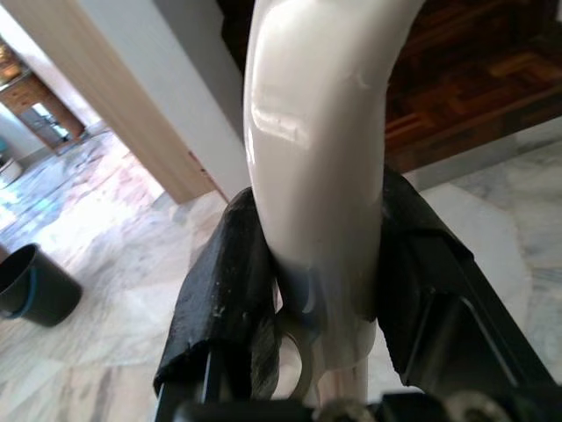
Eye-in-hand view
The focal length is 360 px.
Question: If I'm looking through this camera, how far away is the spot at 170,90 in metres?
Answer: 0.869 m

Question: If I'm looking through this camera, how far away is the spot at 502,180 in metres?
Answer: 0.960 m

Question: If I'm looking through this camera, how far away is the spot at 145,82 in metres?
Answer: 0.858 m

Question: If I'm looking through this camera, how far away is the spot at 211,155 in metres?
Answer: 0.975 m

